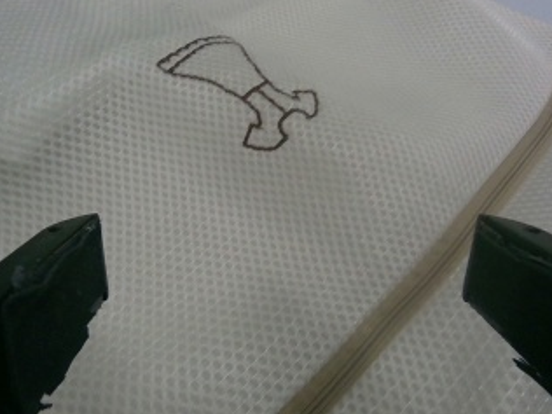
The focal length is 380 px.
- proximity winner the point at [247, 177] vs the point at [254, 313]: the point at [254, 313]
- the point at [297, 362] z distance from camera: 13.6 cm
- camera-to-point at [30, 114] distance: 15.5 cm
- Euclidean the point at [30, 114]–the point at [247, 177]: 9.7 cm
- viewer distance to the point at [311, 386]: 13.2 cm
- the point at [303, 220] camera distance: 16.5 cm
- distance from camera to the point at [530, 81]: 22.9 cm
- 3D distance between the point at [297, 362] and the point at [303, 220]: 5.7 cm
